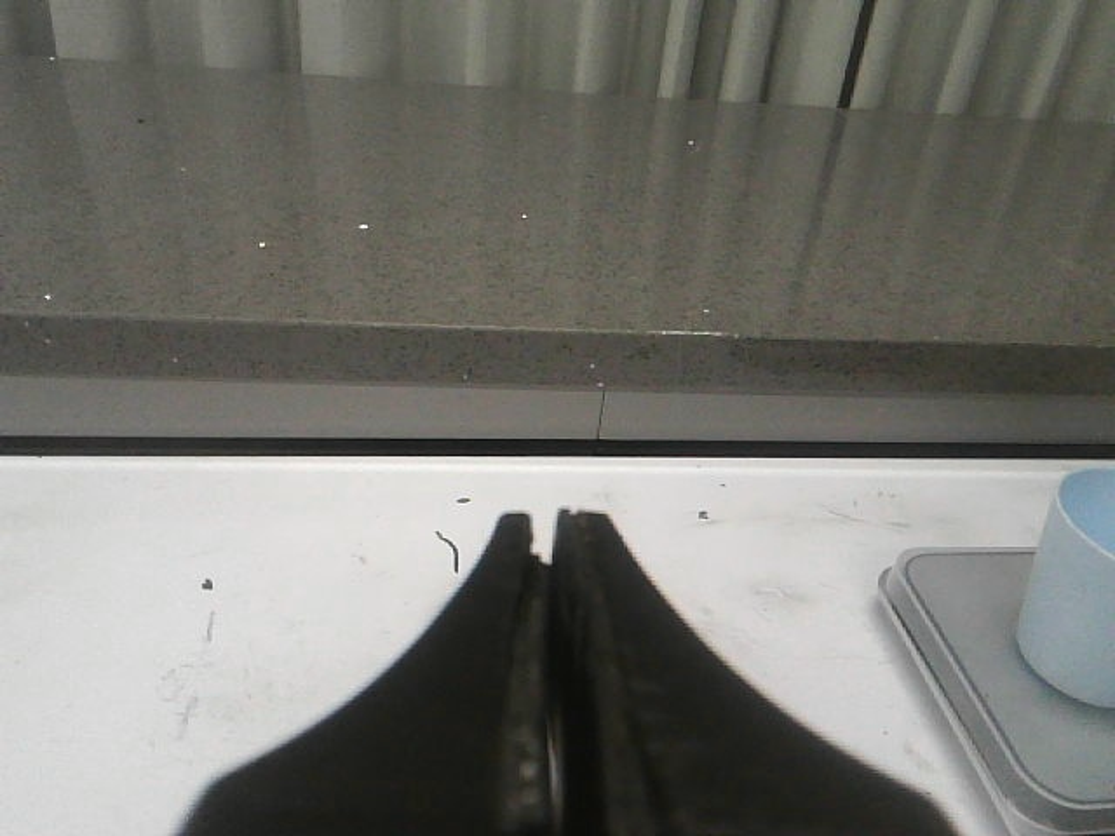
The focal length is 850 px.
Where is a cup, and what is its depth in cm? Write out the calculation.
Location: (1067, 622)
Opposite edges: (1066, 476), (1066, 694)
Size in pixels = 694 - 476 = 218 px
Physical size ~ 9.4 cm
Depth = focal length * physical size / size in pixels = 850 * 9.4 / 218 = 36.7 cm
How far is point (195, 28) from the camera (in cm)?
101.6
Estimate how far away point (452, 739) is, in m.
0.067
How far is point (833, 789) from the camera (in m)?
0.061
